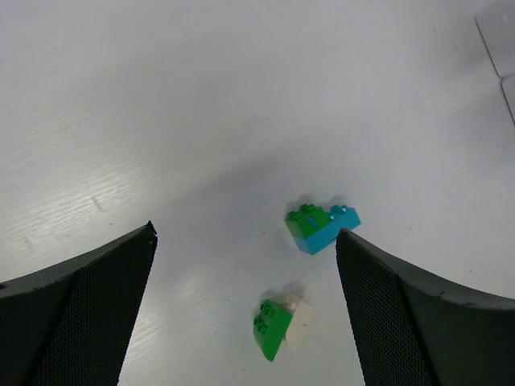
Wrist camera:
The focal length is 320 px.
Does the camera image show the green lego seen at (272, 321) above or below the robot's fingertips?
Below.

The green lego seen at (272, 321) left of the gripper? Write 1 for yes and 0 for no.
0

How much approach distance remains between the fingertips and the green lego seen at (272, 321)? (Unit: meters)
About 0.016 m.

